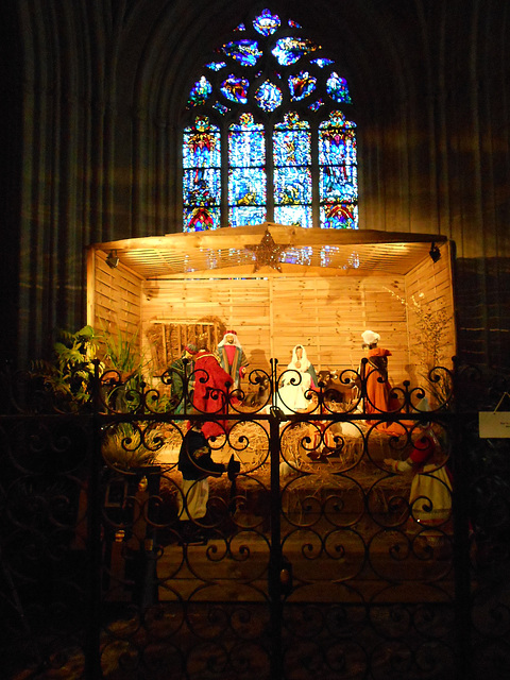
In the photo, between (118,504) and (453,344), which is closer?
(118,504)

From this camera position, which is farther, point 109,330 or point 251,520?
point 109,330

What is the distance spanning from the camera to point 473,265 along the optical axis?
8.86m

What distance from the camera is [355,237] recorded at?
24.1ft

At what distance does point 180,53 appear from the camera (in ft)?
34.1

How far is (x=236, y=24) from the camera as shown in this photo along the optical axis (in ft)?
36.2

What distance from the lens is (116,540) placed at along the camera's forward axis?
4551mm

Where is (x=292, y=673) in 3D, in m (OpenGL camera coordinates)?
(0.24, -2.15, -3.34)

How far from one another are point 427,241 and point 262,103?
5640mm

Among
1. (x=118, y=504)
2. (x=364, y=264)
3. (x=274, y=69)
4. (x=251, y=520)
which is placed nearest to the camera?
(x=118, y=504)

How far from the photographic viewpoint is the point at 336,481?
5.98 meters

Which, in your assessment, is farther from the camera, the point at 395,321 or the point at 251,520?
the point at 395,321

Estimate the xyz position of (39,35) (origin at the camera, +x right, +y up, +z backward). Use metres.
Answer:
(-3.51, 4.96, -8.45)

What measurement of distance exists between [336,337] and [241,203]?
3.46m

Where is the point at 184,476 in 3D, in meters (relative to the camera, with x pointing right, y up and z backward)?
(-0.66, -1.28, -4.85)

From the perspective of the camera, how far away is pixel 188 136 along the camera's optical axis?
35.9 ft

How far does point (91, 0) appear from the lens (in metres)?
9.23

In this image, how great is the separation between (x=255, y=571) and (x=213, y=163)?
847 centimetres

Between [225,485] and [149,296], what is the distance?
489cm

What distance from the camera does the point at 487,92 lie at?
9234mm

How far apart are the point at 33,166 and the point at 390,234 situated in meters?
5.65

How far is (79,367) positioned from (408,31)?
9.80 meters

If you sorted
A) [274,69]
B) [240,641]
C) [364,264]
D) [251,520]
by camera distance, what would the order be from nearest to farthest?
[240,641], [251,520], [364,264], [274,69]
